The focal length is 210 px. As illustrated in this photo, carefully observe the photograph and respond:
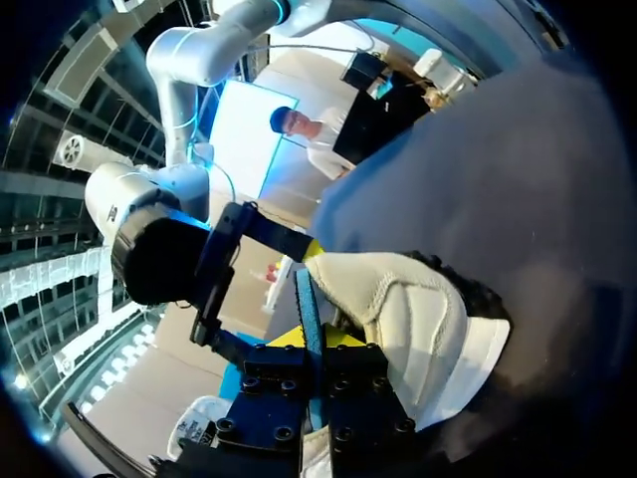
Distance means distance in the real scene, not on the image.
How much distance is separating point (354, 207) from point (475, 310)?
40.5 centimetres

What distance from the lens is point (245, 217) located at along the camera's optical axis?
15.4cm

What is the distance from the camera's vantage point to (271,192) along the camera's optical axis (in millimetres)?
2118

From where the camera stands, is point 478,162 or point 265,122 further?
point 265,122

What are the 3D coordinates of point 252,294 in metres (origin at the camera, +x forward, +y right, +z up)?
(2.410, -0.782, -0.610)

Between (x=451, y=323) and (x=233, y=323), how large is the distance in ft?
9.291

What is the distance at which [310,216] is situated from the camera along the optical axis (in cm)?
227.3

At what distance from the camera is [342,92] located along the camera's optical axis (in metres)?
2.003

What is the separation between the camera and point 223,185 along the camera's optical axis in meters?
2.067

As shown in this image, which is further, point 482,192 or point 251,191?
point 251,191

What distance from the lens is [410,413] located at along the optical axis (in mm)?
72

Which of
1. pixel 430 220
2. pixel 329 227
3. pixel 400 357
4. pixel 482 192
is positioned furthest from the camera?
pixel 329 227

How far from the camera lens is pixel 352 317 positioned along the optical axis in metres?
0.085

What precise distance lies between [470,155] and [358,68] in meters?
2.349

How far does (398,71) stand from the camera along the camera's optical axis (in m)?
1.575

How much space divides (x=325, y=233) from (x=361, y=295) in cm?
55.5

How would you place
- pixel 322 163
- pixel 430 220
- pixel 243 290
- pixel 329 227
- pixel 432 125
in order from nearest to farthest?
pixel 430 220 < pixel 432 125 < pixel 329 227 < pixel 322 163 < pixel 243 290

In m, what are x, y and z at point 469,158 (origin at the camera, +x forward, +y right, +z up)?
(0.167, 0.162, 0.090)

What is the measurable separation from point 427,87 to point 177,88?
8.042 ft

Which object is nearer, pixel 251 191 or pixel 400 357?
pixel 400 357

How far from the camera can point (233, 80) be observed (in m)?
1.224

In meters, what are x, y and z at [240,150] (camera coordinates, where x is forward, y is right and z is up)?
(1.669, -0.688, 0.832)

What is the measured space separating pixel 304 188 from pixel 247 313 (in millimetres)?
1681
